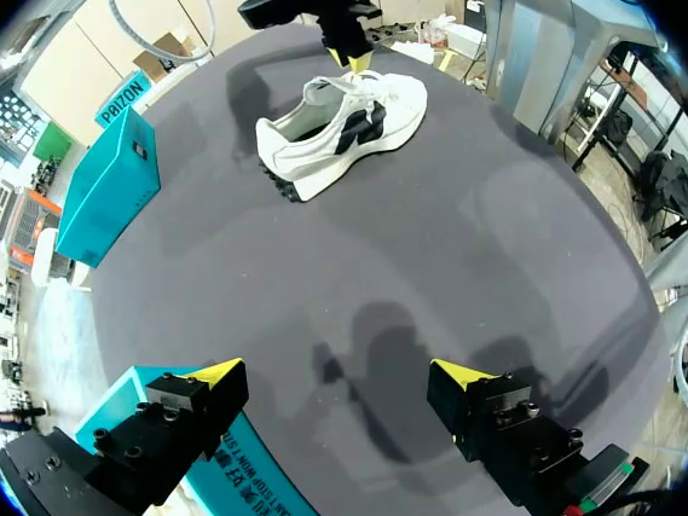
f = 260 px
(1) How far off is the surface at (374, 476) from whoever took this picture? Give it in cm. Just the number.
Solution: 21.6
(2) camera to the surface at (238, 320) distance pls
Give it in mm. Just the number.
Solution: 310
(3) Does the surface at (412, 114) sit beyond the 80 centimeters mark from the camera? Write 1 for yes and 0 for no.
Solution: 0
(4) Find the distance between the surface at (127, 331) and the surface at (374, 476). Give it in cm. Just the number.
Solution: 48.1
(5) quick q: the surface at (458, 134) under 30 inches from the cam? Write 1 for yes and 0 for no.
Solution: 1
